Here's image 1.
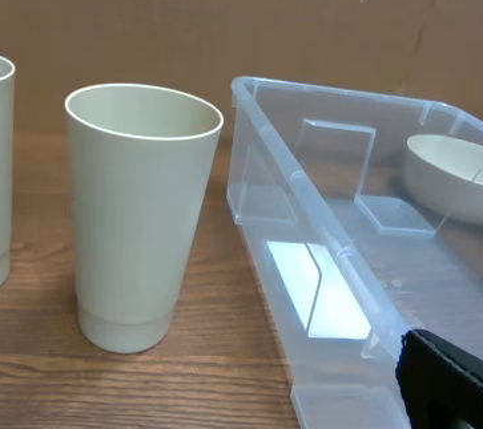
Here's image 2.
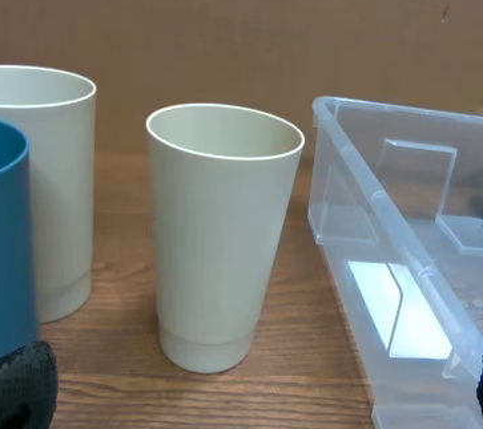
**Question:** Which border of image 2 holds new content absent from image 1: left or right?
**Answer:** left

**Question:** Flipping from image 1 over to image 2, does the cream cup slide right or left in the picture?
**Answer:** right

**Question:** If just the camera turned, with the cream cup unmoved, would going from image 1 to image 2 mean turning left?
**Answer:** yes

